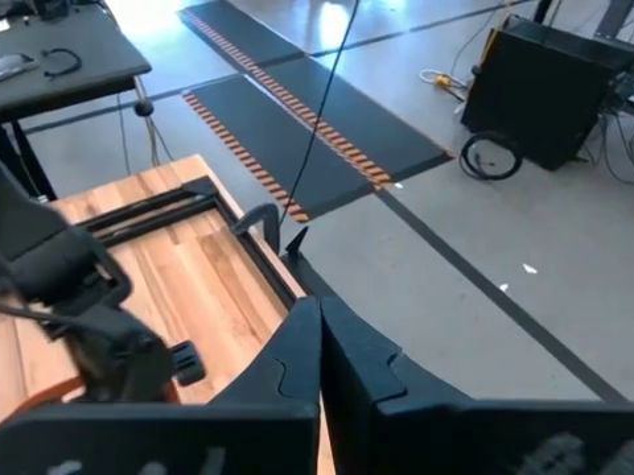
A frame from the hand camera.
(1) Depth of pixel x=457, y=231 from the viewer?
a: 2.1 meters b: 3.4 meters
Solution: a: 2.1 meters
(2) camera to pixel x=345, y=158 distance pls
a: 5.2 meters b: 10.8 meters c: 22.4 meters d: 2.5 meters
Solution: d: 2.5 meters
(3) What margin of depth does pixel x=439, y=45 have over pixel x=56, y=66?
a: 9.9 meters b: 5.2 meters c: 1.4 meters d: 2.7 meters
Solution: d: 2.7 meters
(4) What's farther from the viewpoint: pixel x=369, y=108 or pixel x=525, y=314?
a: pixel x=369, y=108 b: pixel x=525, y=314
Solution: a: pixel x=369, y=108
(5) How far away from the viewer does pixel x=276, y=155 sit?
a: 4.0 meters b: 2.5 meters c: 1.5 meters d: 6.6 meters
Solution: b: 2.5 meters
